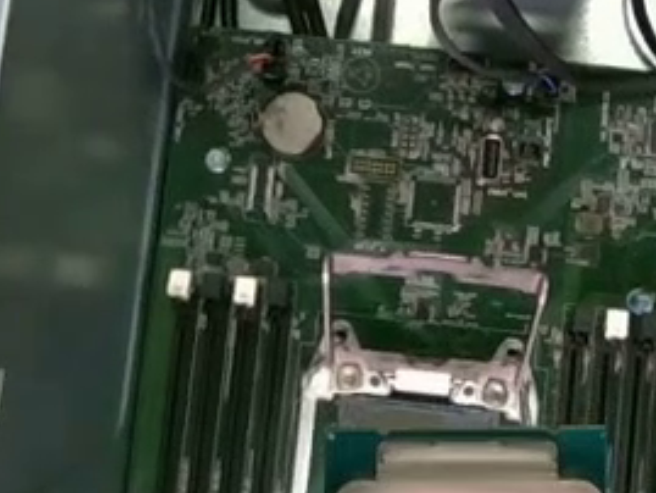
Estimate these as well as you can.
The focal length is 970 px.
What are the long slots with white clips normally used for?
They normally hold a computer's memory modules.
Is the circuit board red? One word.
Green.
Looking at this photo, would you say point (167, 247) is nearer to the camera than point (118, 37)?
Nope
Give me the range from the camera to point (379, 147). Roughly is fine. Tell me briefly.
317 millimeters, roughly.
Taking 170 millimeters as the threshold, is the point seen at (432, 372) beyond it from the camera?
Yep
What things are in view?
A circuit board with a coin battery, memory slots with white clips, a metal CPU socket frame, small chips and some cables.
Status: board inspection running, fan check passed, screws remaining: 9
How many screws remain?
9 screws
